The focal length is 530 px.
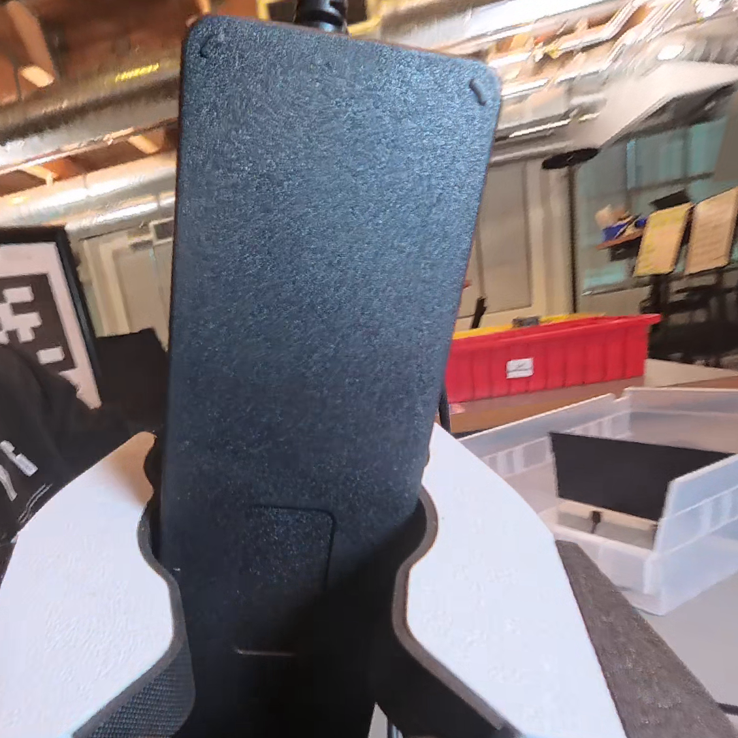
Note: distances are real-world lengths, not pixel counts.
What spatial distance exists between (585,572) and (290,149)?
0.078 m

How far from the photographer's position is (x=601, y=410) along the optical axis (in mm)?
650

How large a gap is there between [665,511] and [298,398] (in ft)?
1.121

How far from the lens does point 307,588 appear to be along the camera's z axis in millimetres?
89

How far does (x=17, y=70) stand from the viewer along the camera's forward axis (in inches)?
144.35

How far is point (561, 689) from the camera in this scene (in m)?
0.065

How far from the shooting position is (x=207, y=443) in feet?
0.270

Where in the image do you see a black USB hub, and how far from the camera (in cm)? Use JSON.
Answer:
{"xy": [325, 275], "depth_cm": 8.3}

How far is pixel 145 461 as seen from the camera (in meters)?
0.104

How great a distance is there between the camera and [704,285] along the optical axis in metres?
3.829

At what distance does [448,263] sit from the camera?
8.7cm

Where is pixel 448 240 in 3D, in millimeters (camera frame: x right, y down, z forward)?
(11, -18, 86)

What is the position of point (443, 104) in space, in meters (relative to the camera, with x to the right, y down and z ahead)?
(0.009, -0.035, 0.084)

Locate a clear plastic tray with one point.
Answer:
[719,485]
